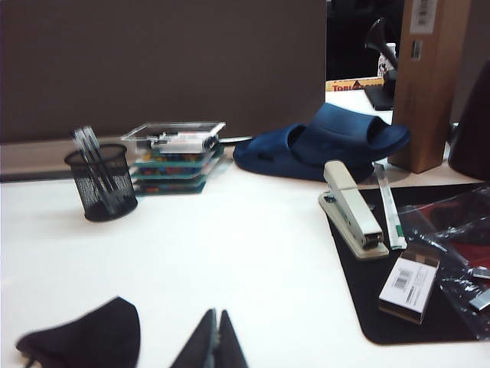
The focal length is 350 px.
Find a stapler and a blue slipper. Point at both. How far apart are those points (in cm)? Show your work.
Stapler: at (352, 211), depth ≈ 41.8 cm
Blue slipper: at (321, 142), depth ≈ 57.1 cm
Difference across the image ≈ 10.1 cm
Depth difference = 57.1 − 41.8 = 15.3 cm
Straight-line distance = √(difference across the image² + depth difference²) = √(10.1² + 15.3²) = 18.3 cm
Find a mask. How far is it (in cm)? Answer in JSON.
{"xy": [88, 337], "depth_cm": 33.5}
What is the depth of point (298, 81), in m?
0.736
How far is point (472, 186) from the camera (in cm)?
52.9
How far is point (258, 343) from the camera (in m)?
0.316
